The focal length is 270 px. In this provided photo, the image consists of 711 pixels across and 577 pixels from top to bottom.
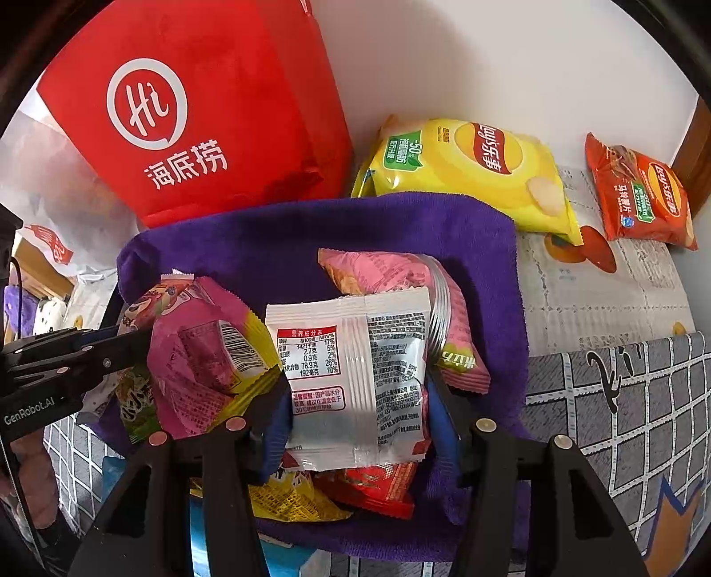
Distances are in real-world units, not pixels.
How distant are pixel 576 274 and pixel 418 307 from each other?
0.538ft

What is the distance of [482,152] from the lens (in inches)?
7.12

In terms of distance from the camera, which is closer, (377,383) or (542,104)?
(377,383)

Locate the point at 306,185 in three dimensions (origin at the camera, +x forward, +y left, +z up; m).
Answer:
(0.181, 0.039, 0.084)

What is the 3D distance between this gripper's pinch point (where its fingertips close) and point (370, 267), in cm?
5.3

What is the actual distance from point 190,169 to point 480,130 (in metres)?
0.24

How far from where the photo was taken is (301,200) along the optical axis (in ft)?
0.63

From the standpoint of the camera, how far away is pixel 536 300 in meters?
0.16

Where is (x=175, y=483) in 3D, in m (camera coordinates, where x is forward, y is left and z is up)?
(0.050, 0.052, -0.050)

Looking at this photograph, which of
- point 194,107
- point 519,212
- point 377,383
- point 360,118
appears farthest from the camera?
point 360,118

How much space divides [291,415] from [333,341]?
3.3 cm

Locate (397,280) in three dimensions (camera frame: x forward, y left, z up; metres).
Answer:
(0.119, -0.016, 0.010)

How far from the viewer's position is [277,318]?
0.344 feet

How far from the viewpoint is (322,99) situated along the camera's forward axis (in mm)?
161

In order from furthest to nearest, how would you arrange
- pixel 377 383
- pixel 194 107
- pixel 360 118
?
1. pixel 360 118
2. pixel 194 107
3. pixel 377 383

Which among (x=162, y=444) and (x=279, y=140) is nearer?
(x=162, y=444)

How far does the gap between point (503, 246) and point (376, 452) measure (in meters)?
0.13

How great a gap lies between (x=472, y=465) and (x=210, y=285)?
162 mm

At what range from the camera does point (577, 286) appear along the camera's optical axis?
161 millimetres

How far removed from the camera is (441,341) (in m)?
0.11

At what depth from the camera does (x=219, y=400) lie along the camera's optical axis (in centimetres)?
11.8

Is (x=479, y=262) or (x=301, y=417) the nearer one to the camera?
(x=301, y=417)

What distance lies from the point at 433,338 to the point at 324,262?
9.2cm

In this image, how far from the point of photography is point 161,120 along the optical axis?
121 millimetres

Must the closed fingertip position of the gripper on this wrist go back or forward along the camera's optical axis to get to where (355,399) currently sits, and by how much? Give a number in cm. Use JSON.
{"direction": "back", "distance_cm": 3.4}

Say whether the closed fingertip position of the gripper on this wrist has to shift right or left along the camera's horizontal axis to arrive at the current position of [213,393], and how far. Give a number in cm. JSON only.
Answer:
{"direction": "left", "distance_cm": 7.5}

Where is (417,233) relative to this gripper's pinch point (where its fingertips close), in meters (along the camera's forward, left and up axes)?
(0.044, -0.036, 0.081)
